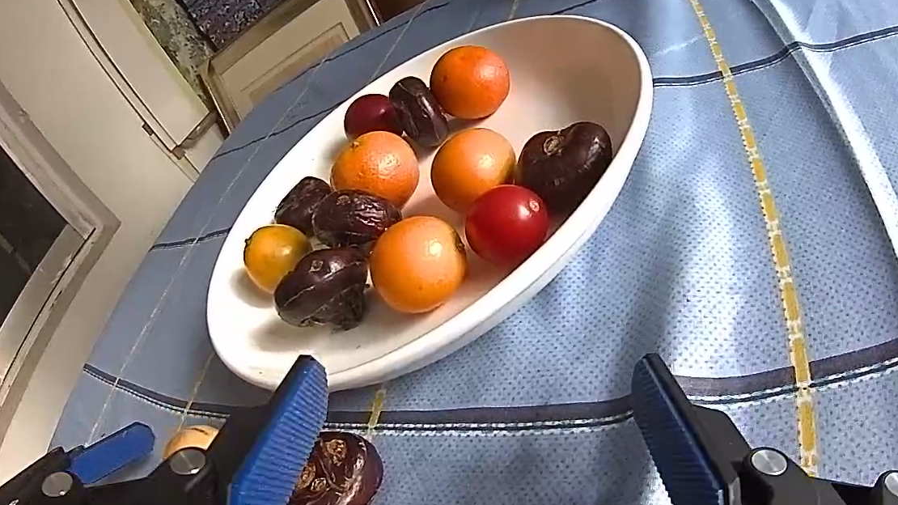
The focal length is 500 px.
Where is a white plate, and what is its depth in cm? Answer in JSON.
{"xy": [574, 69], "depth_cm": 26.1}
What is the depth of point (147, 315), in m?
0.39
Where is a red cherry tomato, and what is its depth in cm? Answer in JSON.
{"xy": [507, 222], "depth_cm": 17.5}
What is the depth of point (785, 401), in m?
0.11
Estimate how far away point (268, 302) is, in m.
0.26
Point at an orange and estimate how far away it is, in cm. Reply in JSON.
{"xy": [417, 259], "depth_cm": 17.8}
